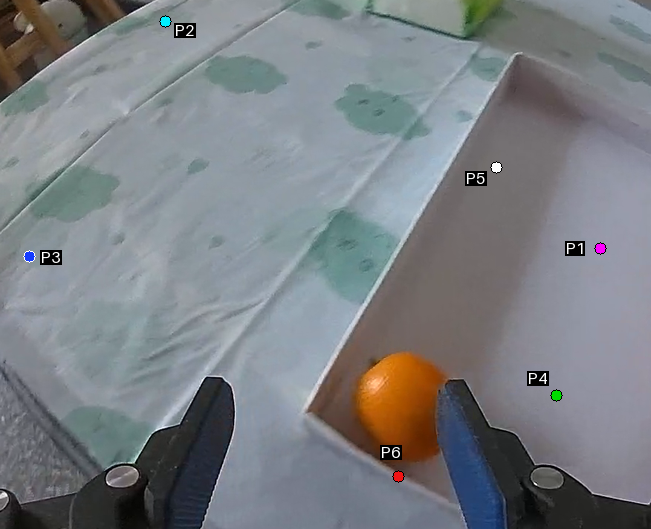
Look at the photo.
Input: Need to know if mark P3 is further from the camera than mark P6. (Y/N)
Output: Y
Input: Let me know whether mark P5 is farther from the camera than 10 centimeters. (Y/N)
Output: Y
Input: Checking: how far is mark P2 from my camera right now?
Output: 36.7 centimeters
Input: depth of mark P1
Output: 22.0 centimeters
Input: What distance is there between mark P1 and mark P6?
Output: 16.9 centimeters
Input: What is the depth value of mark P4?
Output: 17.7 centimeters
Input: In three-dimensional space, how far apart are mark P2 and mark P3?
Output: 26.6 centimeters
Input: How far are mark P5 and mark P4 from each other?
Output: 13.6 centimeters
